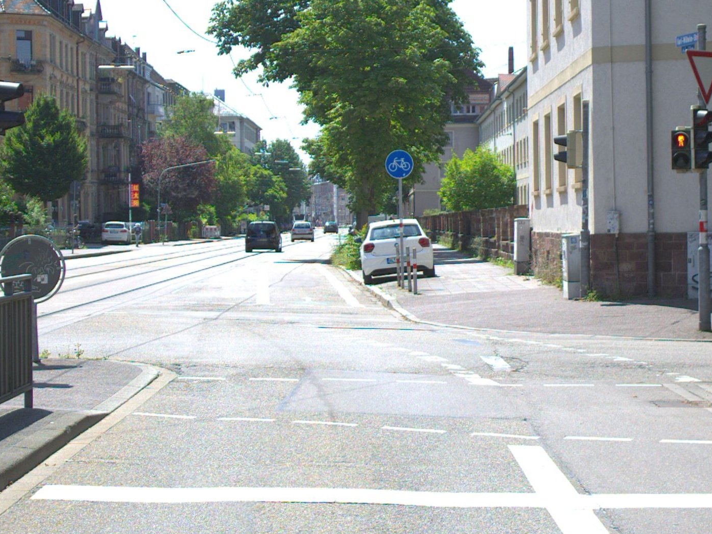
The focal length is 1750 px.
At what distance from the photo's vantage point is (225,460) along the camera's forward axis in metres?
11.5

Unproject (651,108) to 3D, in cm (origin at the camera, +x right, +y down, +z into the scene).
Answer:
(482, -257, 2853)

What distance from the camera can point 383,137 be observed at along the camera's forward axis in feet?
189

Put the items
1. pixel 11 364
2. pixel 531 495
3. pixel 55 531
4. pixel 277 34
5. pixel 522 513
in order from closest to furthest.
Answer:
pixel 55 531 < pixel 522 513 < pixel 531 495 < pixel 11 364 < pixel 277 34

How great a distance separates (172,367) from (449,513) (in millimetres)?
8698

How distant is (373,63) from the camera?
57.3 m

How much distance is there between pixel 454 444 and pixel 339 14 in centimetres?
5227

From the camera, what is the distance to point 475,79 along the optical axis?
226ft

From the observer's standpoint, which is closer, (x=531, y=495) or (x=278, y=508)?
(x=278, y=508)

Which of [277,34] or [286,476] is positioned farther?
[277,34]

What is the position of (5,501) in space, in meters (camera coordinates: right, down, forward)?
(-1.90, 1.27, 9.54)

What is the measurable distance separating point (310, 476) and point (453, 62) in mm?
55283

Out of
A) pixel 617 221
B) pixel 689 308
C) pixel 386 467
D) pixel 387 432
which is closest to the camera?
pixel 386 467

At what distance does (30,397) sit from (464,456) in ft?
10.8

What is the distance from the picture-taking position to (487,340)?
2291 cm

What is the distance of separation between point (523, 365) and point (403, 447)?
6.78 metres

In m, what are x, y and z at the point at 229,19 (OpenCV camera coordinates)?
(-4.81, -9.34, 66.57)

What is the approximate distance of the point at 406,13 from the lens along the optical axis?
5757 cm

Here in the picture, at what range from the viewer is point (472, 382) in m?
17.2

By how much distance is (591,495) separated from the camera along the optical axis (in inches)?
403

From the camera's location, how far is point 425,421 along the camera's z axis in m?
13.9

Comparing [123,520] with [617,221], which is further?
[617,221]

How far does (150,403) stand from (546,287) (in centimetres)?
2073
